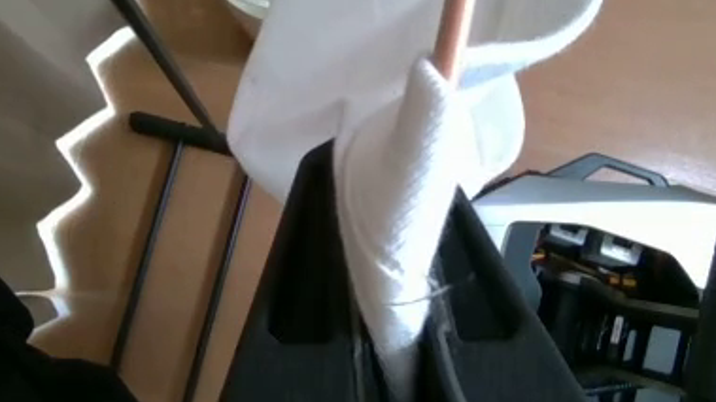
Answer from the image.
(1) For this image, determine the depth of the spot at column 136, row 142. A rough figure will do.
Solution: 130 cm
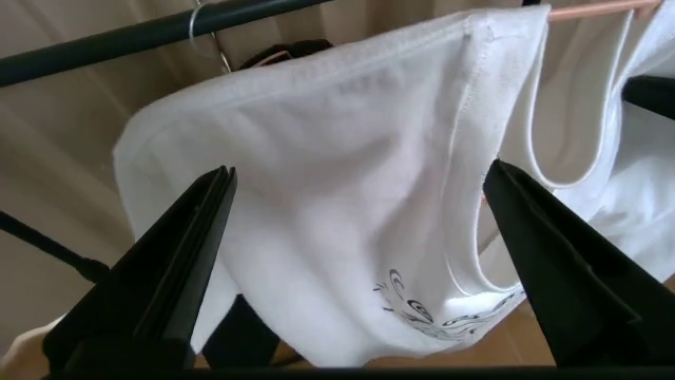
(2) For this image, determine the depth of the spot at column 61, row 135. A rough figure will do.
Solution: 60 cm
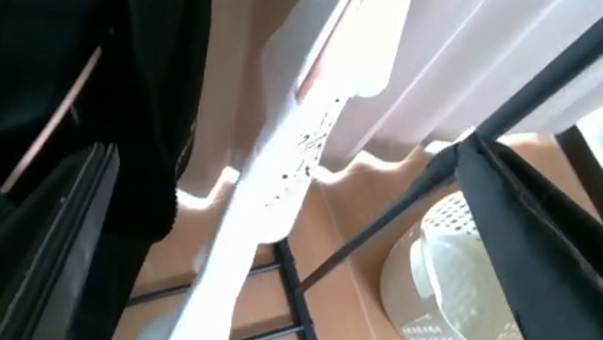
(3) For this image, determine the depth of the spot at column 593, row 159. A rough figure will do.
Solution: 144 cm
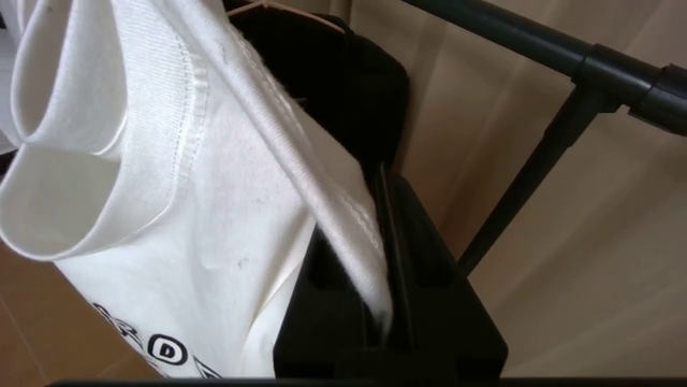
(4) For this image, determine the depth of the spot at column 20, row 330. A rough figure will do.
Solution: 104 cm
